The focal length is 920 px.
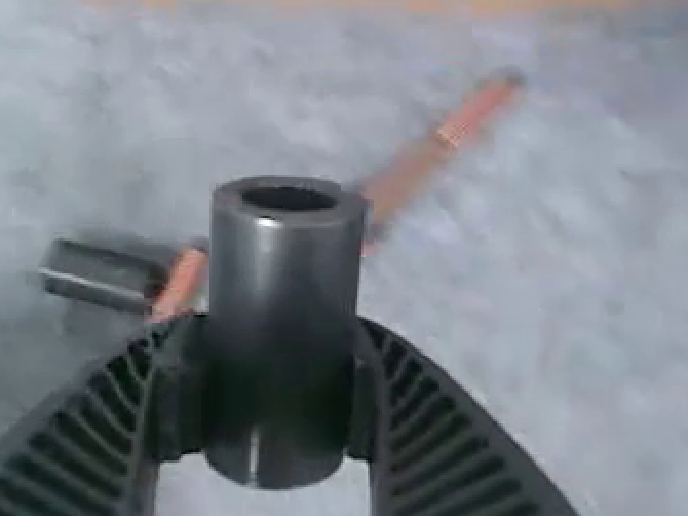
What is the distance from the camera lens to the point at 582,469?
0.294m

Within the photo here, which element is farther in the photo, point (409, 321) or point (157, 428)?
point (409, 321)

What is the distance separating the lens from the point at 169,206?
0.304 metres

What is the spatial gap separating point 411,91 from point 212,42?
68mm

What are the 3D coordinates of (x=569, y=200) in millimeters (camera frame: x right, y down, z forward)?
(71, -18, 291)

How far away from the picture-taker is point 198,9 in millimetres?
300

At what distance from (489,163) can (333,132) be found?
0.051 meters

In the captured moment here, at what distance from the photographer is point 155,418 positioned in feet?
0.374

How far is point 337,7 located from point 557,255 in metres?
0.106

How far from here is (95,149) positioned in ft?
1.005

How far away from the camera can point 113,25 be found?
0.999ft

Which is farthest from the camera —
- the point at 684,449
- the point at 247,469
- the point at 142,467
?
the point at 684,449

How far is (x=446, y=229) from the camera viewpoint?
0.969ft

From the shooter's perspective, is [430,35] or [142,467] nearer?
[142,467]

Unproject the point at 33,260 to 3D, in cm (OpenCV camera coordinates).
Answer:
(-10.4, 0.1, 31.0)

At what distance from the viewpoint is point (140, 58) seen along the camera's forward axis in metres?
0.304

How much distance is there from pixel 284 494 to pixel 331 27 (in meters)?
0.152

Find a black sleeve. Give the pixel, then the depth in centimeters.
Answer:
(284, 284), 11.4 centimeters
